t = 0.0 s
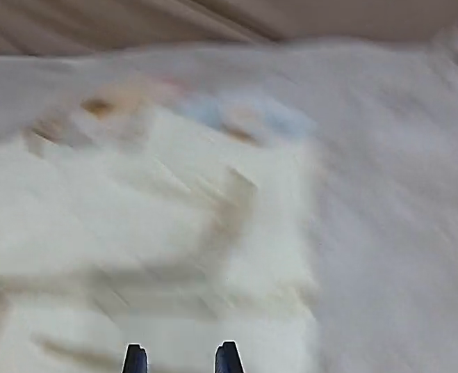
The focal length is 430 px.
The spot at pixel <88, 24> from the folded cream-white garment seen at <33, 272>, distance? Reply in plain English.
About 46.4 cm apart.
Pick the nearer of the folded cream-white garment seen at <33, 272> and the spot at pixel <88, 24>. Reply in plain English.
Should be the folded cream-white garment seen at <33, 272>.
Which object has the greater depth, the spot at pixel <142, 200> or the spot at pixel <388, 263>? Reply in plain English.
The spot at pixel <142, 200> sits farther back.
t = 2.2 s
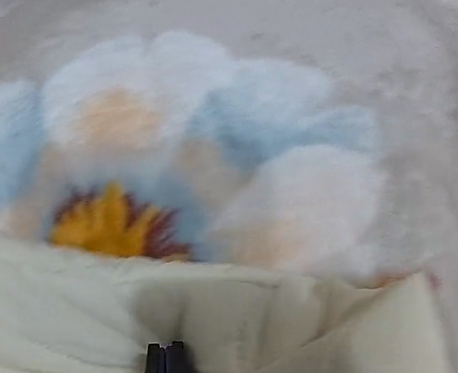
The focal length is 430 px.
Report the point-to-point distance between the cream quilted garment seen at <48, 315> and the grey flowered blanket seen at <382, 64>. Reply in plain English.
~15.8 cm
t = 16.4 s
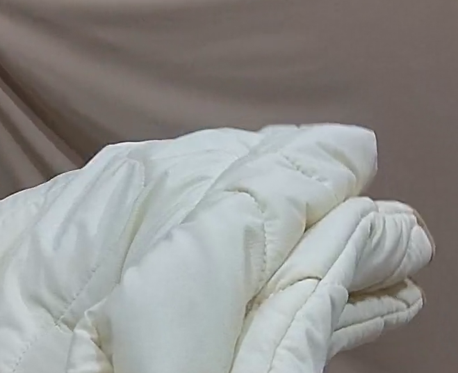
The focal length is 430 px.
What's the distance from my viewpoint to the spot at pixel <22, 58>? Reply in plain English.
Looks like 61.6 cm.
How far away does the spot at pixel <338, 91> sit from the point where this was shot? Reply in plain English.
I'd estimate 51.8 cm.
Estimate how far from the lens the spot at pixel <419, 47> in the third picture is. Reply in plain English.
Looks like 48.8 cm.
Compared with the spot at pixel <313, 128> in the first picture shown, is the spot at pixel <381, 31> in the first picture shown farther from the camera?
Yep.
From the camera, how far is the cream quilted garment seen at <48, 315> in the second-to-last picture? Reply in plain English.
Around 11.7 cm.
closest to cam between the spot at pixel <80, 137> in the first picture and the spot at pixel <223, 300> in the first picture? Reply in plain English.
the spot at pixel <223, 300> in the first picture
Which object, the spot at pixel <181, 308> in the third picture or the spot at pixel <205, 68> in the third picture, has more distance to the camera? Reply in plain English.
That's the spot at pixel <205, 68> in the third picture.
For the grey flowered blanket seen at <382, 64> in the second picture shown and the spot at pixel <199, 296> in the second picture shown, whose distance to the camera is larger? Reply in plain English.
The grey flowered blanket seen at <382, 64> in the second picture shown, by depth.
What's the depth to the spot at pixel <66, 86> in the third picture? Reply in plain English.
That's 59.8 cm.
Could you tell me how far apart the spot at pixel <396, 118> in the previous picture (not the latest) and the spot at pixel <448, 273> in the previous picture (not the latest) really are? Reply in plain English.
Close to 6.1 cm.
